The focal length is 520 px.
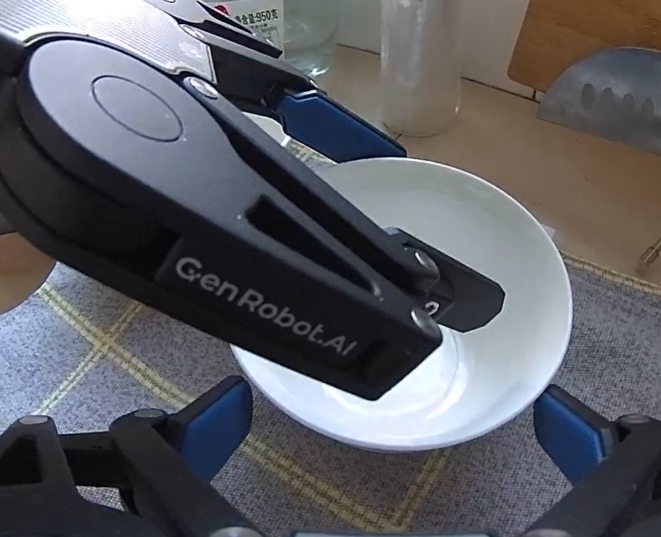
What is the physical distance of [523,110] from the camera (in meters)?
0.314

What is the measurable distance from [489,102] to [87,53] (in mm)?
293

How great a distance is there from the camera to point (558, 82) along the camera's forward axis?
0.222 meters

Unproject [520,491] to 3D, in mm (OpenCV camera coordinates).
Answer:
(65, 79, 166)

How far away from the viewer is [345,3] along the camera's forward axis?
1.170 ft

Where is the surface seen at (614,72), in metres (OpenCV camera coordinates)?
(0.125, -0.089, 0.200)

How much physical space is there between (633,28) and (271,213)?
20.4 cm

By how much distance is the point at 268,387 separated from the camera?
143mm

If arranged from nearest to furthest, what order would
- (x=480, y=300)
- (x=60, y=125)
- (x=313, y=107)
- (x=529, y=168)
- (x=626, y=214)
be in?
(x=60, y=125) → (x=480, y=300) → (x=313, y=107) → (x=626, y=214) → (x=529, y=168)

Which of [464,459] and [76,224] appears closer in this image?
[76,224]

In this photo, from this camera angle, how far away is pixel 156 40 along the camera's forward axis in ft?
0.343

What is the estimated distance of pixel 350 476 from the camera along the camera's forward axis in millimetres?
176

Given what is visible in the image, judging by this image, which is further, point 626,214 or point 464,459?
point 626,214

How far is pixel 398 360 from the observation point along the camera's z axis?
0.092 metres

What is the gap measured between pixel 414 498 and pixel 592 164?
214 mm

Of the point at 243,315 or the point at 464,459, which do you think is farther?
the point at 464,459

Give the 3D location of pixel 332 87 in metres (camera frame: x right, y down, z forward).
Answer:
(-0.001, -0.123, 0.345)

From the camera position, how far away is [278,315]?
3.13 inches

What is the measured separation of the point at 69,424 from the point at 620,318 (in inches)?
9.38

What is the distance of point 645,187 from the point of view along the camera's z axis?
259 mm

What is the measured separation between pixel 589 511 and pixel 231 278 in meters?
0.059

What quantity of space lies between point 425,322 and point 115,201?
0.056 m

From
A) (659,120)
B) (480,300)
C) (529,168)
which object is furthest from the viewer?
(529,168)
